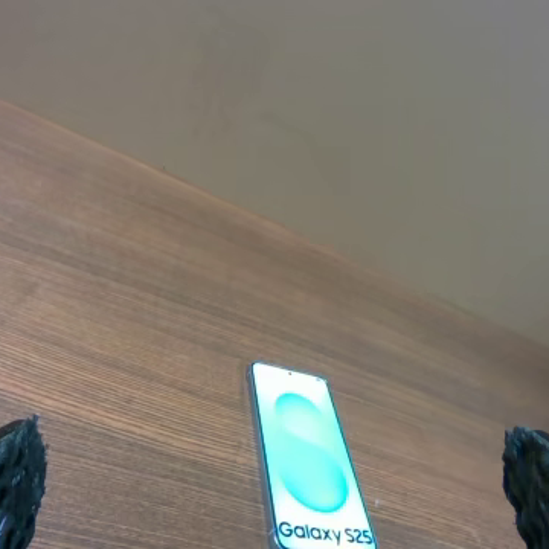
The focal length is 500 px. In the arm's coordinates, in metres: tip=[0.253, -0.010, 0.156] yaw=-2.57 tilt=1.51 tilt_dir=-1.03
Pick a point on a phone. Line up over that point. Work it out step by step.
Phone: at (321, 519)
Going straight down, the gripper lands: below the picture
Gap right in the picture ≈ 0.108 m
Gap up in the picture ≈ 0.117 m
Picture right, in the arm's axes = (cos(yaw), sin(yaw)) = (cos(-2.57), sin(-2.57)) = (-0.841, -0.541)
Picture up, in the arm's axes = (-sin(yaw), cos(yaw)) = (0.541, -0.841)
Move = gap right × picture right + gap up × picture up = 0.108 × (-0.841, -0.541) + 0.117 × (0.541, -0.841) = (-0.028, -0.157) m
Goal = tip + move = (0.253, -0.010) + (-0.028, -0.157) = (0.225, -0.167) m
Distance to move = √((-0.028)² + (-0.157)²) = 0.159 m
Lined up before the move (within 0.02 m)? 0.159 ≥ 0.02, so no
